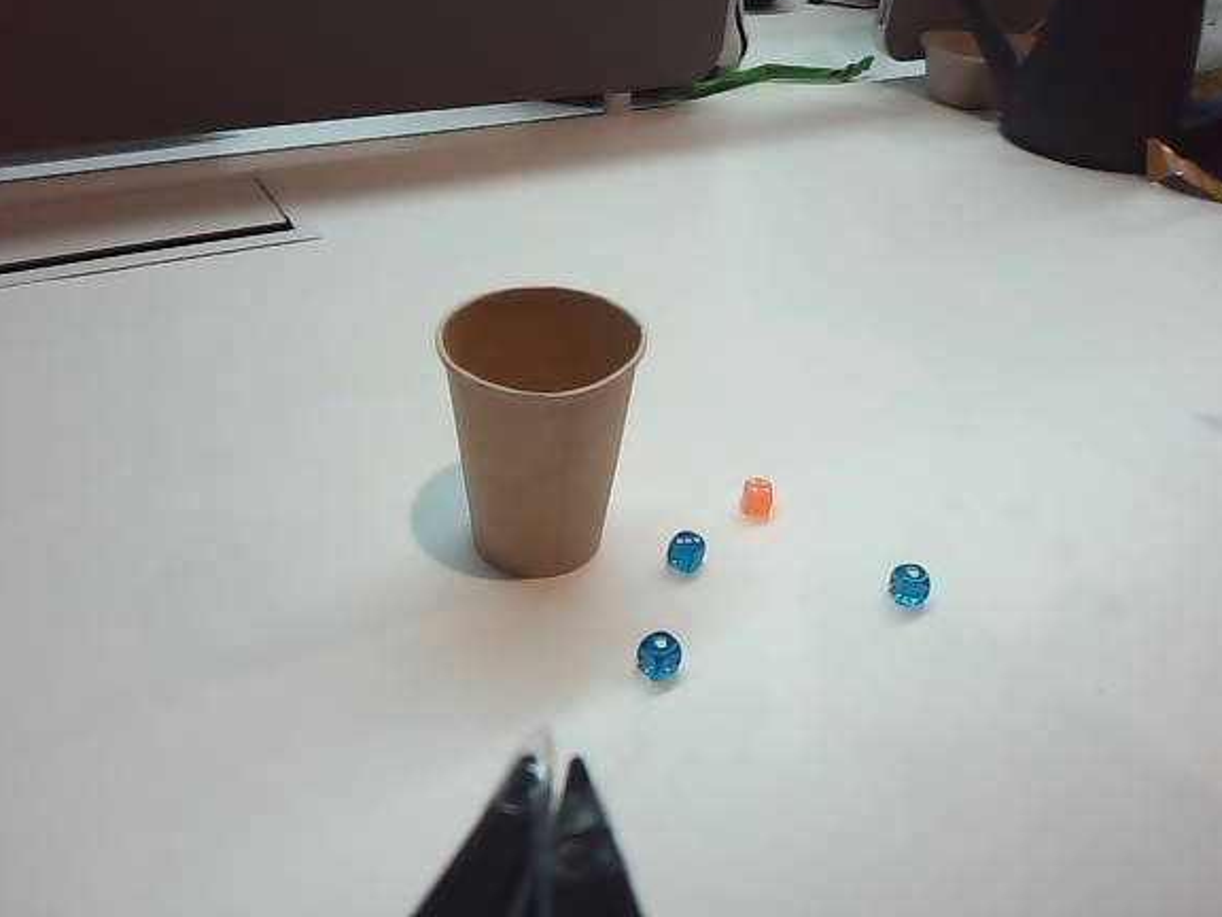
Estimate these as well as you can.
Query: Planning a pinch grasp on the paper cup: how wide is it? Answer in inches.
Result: 2.4
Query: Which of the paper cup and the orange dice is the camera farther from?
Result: orange dice
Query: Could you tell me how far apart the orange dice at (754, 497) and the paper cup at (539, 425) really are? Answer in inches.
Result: 5.1
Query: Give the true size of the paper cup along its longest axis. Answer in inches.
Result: 4.3
